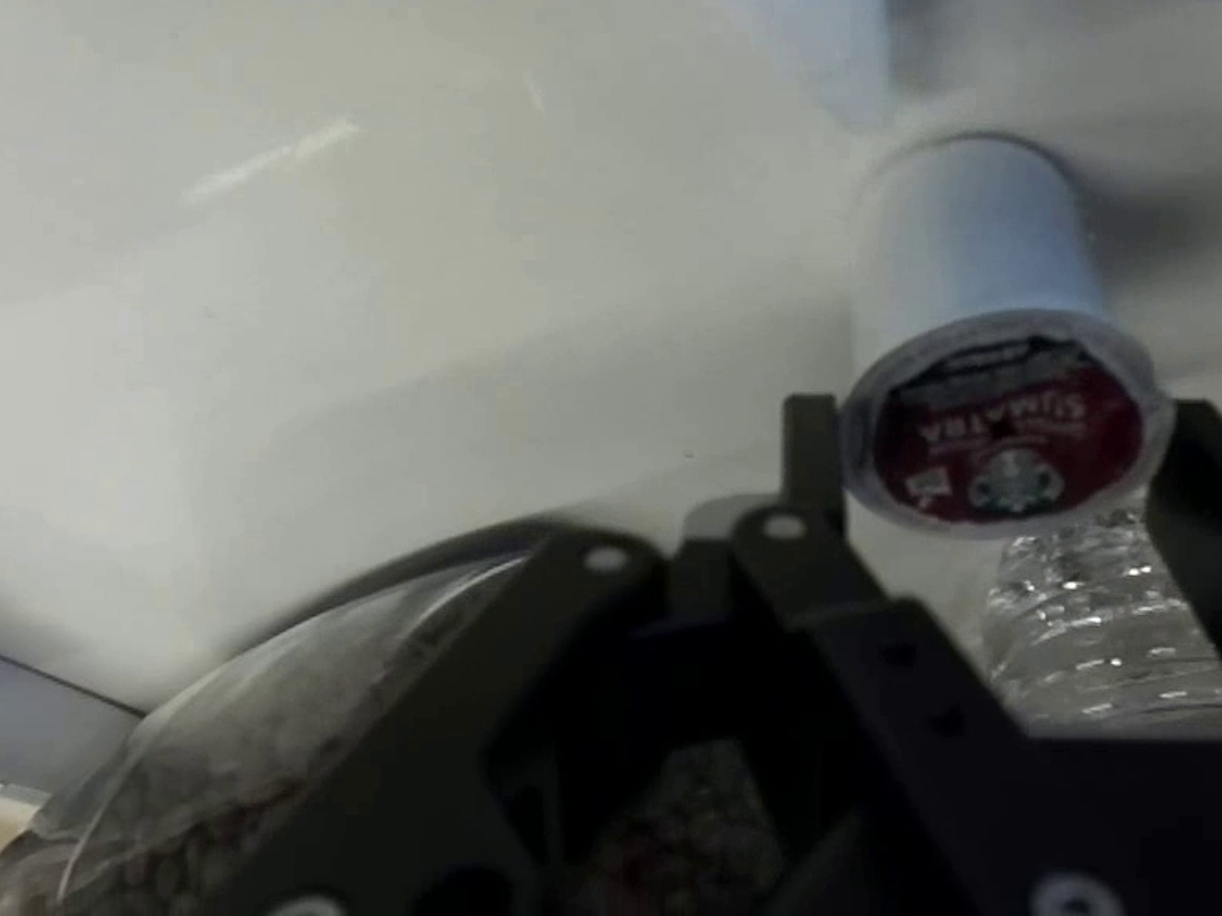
Q1. need width of the white container at column 976, row 232
Use mm.
A1. 39

Q2. How long would the white container at column 976, row 232 be if I held it up to a ruler? Use mm.
A2. 63

